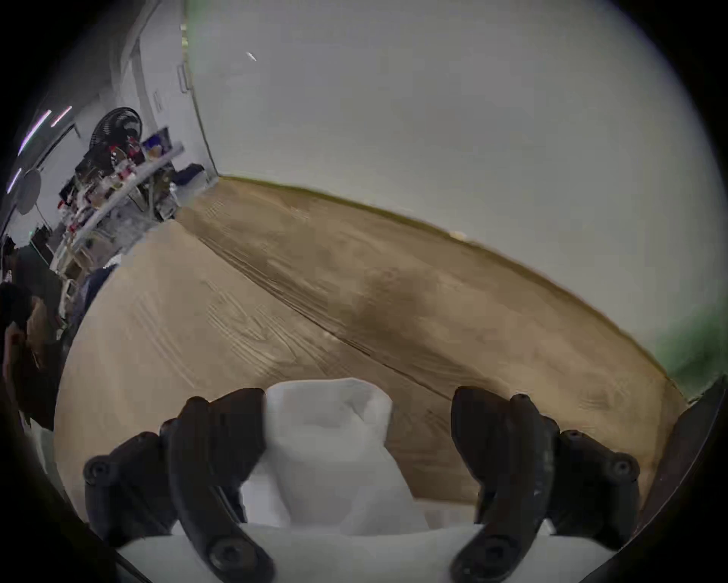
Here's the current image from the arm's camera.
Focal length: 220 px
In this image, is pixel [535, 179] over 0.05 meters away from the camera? yes
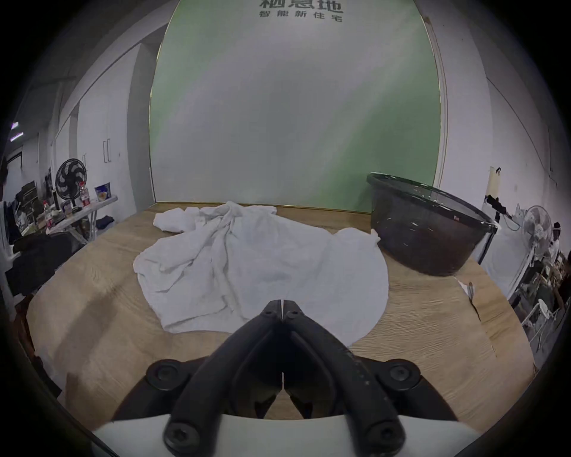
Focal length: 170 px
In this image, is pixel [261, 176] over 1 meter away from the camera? no
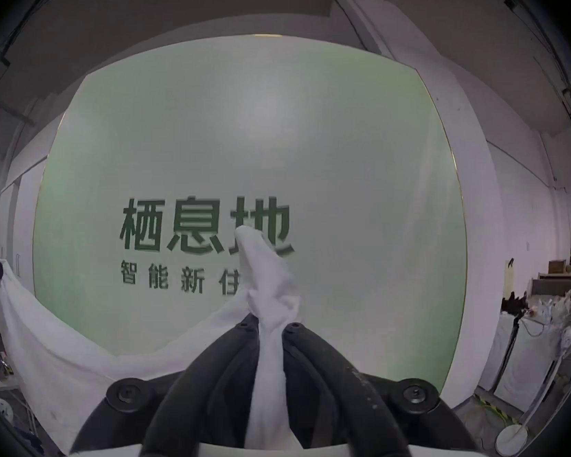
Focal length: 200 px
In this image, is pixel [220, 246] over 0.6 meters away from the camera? no
